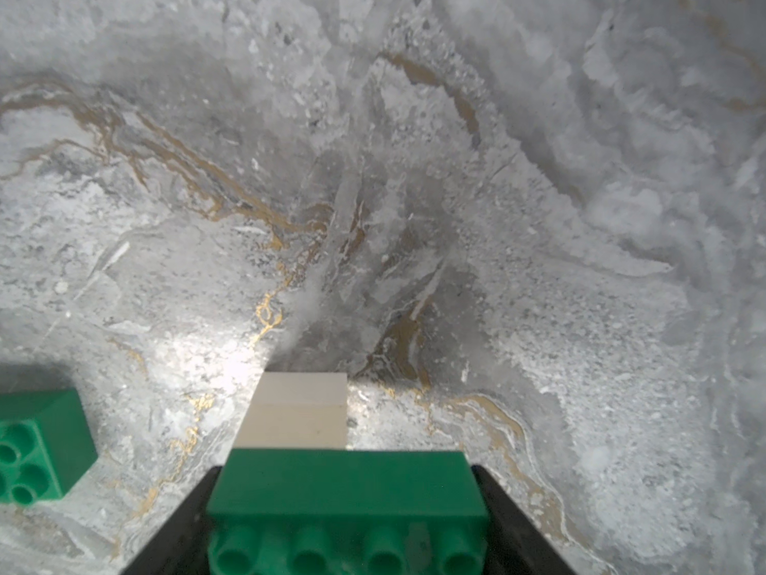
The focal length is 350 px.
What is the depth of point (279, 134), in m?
0.11
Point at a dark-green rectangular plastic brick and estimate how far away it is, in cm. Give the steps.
Position in the image: (342, 527)
Edges: (215, 527), (486, 527)
Size in the image = 486 − 215 = 271 px
Actual size ≈ 5.4 cm
Depth = focal length × actual size / size in the image = 350 × 5.4 / 271 = 7.0 cm
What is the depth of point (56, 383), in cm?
13.0
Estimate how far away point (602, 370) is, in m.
0.13
